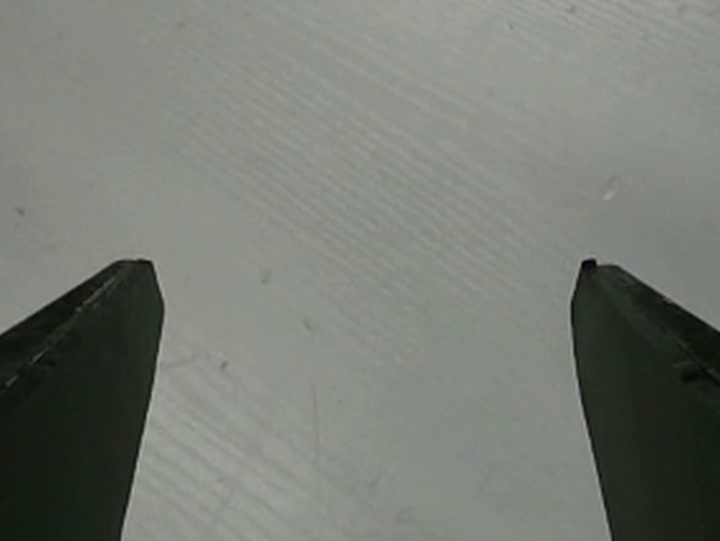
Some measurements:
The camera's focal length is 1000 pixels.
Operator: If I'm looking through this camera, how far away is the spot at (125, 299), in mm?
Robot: Roughly 133 mm.
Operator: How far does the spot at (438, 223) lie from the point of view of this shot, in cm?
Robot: Roughly 25.8 cm.
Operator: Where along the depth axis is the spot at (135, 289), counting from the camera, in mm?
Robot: Roughly 138 mm.
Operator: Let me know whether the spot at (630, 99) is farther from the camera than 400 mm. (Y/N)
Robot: N.
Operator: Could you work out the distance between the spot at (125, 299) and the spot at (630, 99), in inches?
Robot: Roughly 6.1 in.
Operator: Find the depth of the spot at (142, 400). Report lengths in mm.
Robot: Roughly 145 mm.
